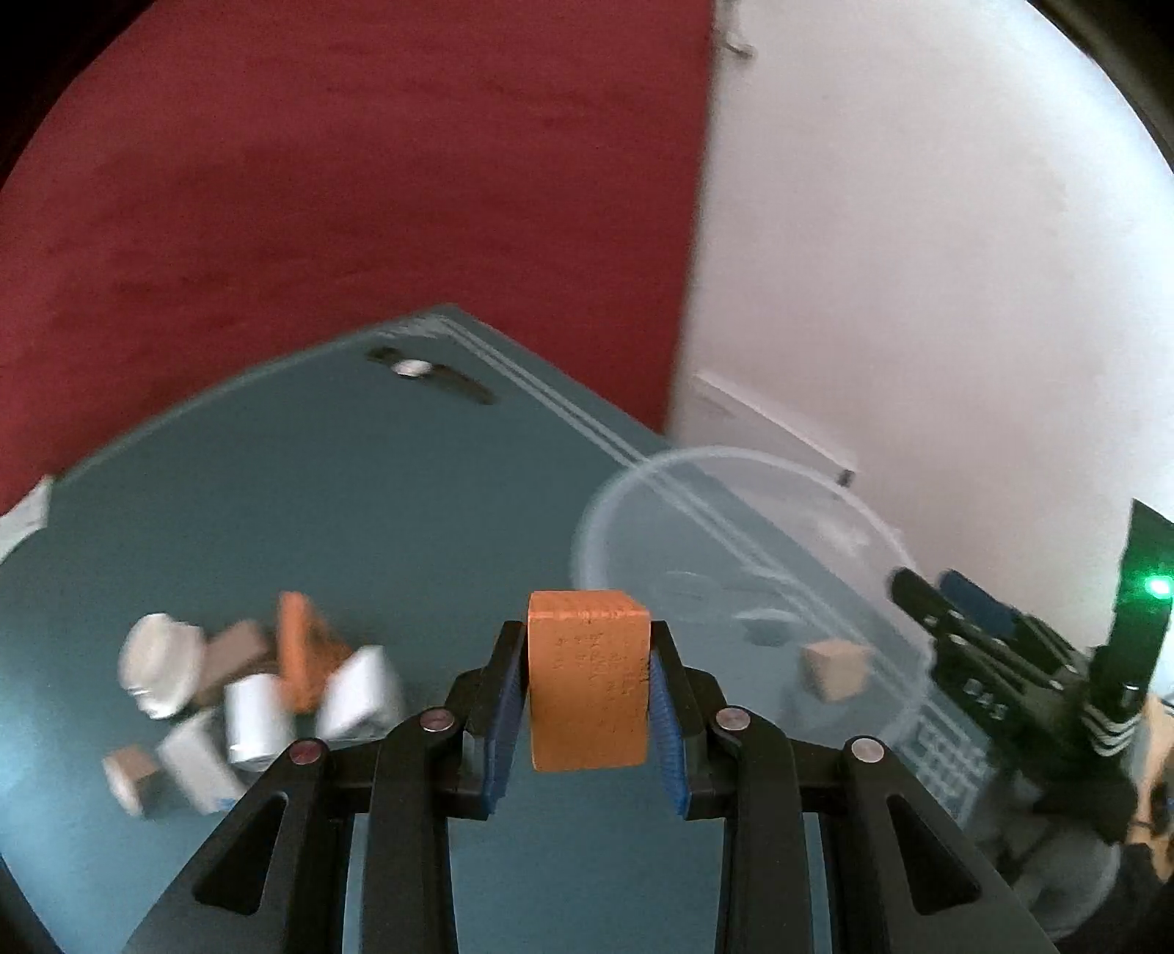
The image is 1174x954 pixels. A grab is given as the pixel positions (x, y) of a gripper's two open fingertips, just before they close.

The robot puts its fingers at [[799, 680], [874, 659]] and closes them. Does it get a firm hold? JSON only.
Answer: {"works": true}

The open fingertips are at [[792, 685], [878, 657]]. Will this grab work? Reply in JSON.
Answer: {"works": true}

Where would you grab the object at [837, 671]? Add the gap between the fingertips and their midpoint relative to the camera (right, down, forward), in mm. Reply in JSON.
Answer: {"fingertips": [[799, 680], [870, 655]], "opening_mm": 59, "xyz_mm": [144, 88, 226]}

